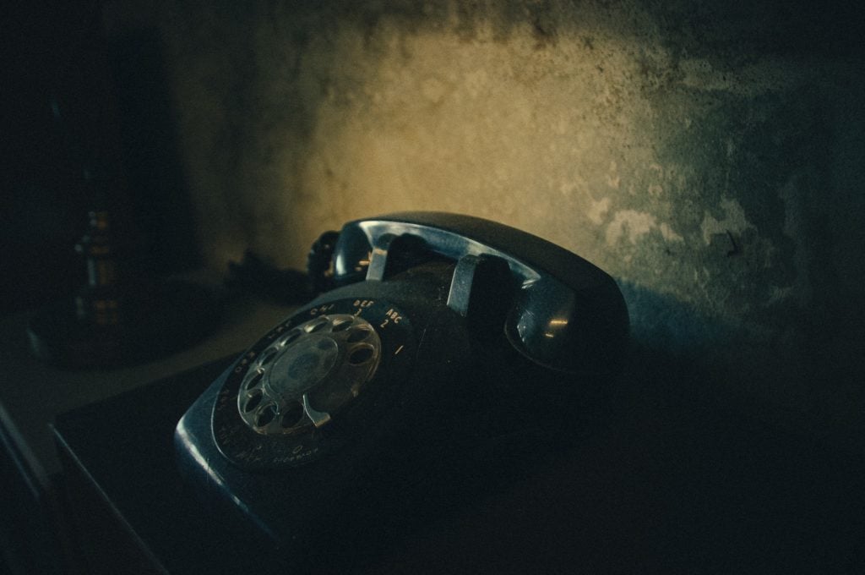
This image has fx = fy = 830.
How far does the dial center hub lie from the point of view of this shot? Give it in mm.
382
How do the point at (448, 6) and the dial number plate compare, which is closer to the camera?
dial number plate
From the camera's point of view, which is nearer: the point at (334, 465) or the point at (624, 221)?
point at (334, 465)
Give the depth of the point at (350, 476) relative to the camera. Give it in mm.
327
